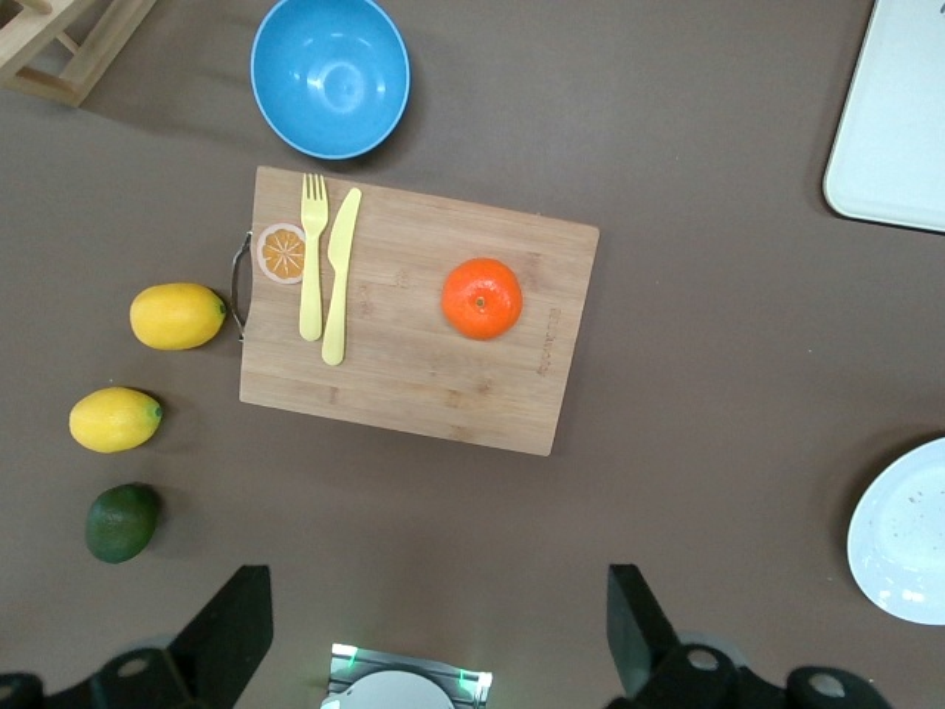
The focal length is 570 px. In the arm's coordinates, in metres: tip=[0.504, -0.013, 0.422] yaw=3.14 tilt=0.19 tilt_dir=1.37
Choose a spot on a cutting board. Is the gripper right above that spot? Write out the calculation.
Cutting board: at (411, 375)
Where the gripper would land: (480, 318)
Offset right in the picture ≈ -0.074 m
Offset up in the picture ≈ -0.068 m
Picture right, in the arm's axes = (cos(yaw), sin(yaw)) = (cos(3.14), sin(3.14)) = (-1.000, 0.002)
Picture up, in the arm's axes = (-sin(yaw), cos(yaw)) = (-0.002, -1.000)
Move = offset right * picture right + offset up * picture up = -0.074 * (-1.000, 0.002) + (-0.068) * (-0.002, -1.000) = (0.074, 0.068) m
Target = tip + move = (0.504, -0.013) + (0.074, 0.068) = (0.578, 0.055) m
Distance to move = sqrt(0.074^2 + 0.068^2) = 0.100 m
Lined up (within 0.02 m)? 0.100 >= 0.02, so no
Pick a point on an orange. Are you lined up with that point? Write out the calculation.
Orange: at (480, 299)
Where the gripper would land: (480, 318)
Offset right in the picture ≈ 0.000 m
Offset up in the picture ≈ 0.017 m
Picture right, in the arm's axes = (cos(yaw), sin(yaw)) = (cos(3.14), sin(3.14)) = (-1.000, 0.002)
Picture up, in the arm's axes = (-sin(yaw), cos(yaw)) = (-0.002, -1.000)
Move = offset right * picture right + offset up * picture up = 0.000 * (-1.000, 0.002) + 0.017 * (-0.002, -1.000) = (0.000, -0.017) m
Target = tip + move = (0.504, -0.013) + (0.000, -0.017) = (0.504, -0.030) m
Distance to move = sqrt(0.000^2 + (-0.017)^2) = 0.017 m
Lined up (within 0.02 m)? 0.017 < 0.02, so yes
